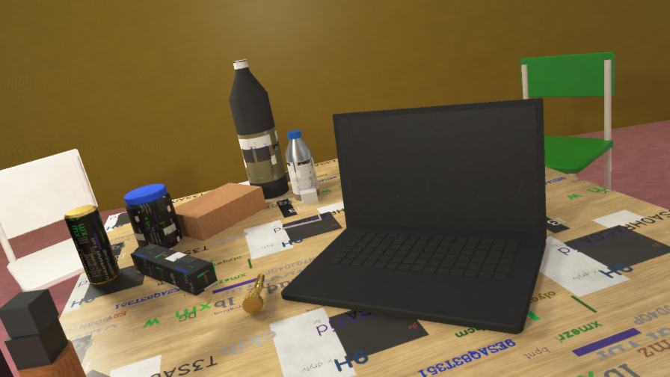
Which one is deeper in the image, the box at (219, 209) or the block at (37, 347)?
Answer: box
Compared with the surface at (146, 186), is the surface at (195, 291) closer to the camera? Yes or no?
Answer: yes
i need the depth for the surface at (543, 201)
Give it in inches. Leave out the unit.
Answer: 27.6
